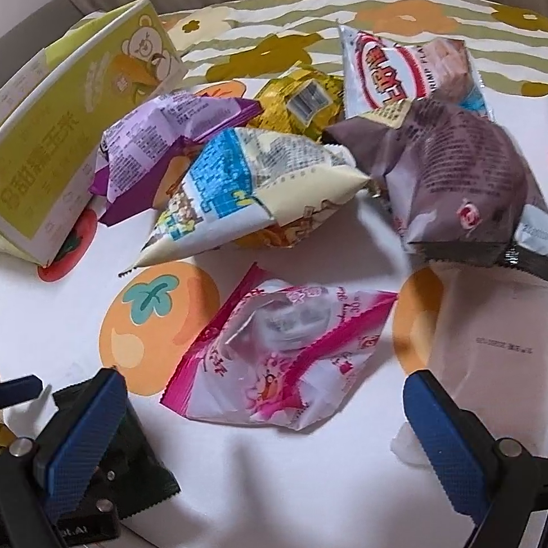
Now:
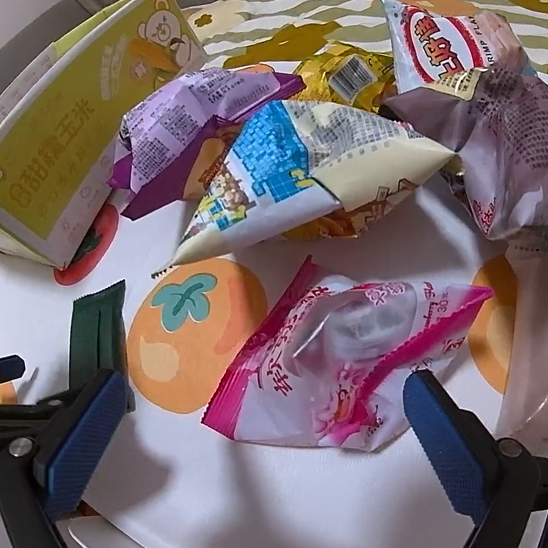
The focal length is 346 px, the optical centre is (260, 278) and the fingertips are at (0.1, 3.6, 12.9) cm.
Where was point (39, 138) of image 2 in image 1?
[28, 148]
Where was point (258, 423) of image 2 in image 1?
[204, 402]
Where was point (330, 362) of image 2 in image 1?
[258, 350]
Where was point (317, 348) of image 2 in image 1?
[249, 339]
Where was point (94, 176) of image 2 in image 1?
[76, 183]
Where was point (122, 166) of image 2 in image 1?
[102, 176]
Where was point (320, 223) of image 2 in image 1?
[263, 234]
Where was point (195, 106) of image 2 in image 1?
[165, 127]
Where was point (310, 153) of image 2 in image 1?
[253, 176]
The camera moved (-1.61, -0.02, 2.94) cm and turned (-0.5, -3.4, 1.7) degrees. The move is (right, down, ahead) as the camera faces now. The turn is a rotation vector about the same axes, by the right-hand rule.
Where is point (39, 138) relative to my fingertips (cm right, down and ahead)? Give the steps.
Same point in image 1: (28, 148)
Lens distortion: significant, but it mostly cancels in the depth
With the camera's turn undone = (28, 148) rotated by (0.5, 3.4, -1.7) degrees = (52, 156)
Parallax in y = 156 - 138 = 18 px
Pixels from centre = 156 - 278 = -122 px
Depth = (focal length * move down - pixels from centre * move ahead) / parallax = (346 * (-0.02) - (-122) * 2.94) / 18 = (-6.92 - (-358.68)) / 18 = 351.76 / 18 = 19.5 cm
Right of the camera: about -15.8 cm
Down from the camera: about -9.9 cm
From the fingertips = (right, down, depth) - fingertips = (-15.8, -9.9, 19.5) - (0.1, 3.6, 12.9) = (-15.9, -13.5, 6.6) cm
Between the fingers? no
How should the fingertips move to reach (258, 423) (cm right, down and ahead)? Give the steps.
Same point in image 1: (204, 402)
Lens distortion: too large to triangulate
Depth: about 14.4 cm
Right of the camera: about -0.1 cm
Down from the camera: about 6.4 cm
From the fingertips = (right, down, depth) - fingertips = (-0.1, 6.4, 14.4) - (0.1, 3.6, 12.9) = (-0.2, 2.8, 1.5) cm
Between the fingers? no
